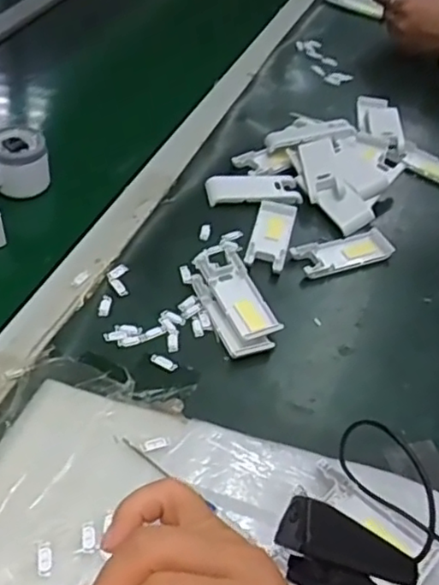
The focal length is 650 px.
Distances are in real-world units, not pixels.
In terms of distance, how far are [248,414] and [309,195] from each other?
0.30 meters

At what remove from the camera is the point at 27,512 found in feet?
1.41

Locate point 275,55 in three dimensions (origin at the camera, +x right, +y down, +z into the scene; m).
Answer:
(0.078, -0.328, 0.955)

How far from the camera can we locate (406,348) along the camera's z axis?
60.0 cm

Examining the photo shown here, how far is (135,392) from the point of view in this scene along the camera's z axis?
1.737ft

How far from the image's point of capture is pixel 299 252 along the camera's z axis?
66.6 cm

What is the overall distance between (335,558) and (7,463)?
0.853ft

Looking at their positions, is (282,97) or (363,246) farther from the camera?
(282,97)

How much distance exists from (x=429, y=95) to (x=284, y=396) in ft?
1.99

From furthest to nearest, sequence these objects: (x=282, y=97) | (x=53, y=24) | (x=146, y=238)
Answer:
(x=53, y=24) → (x=282, y=97) → (x=146, y=238)

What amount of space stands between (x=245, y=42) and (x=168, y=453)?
725mm

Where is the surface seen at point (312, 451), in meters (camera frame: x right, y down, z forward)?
(0.073, 0.123, 0.494)

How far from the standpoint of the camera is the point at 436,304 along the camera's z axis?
647 mm

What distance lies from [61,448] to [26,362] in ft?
0.29

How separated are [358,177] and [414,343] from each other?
0.22 meters

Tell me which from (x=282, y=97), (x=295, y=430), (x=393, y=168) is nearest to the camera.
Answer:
(x=295, y=430)

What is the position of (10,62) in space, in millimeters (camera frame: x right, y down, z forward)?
(-454, -494, 1458)

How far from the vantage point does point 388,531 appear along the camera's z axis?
457 millimetres

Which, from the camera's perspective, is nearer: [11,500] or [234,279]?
[11,500]

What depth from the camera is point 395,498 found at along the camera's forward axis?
476 millimetres

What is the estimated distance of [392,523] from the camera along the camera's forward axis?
0.46 m

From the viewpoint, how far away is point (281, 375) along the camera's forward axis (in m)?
0.56

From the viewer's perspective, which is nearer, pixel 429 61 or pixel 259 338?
pixel 259 338
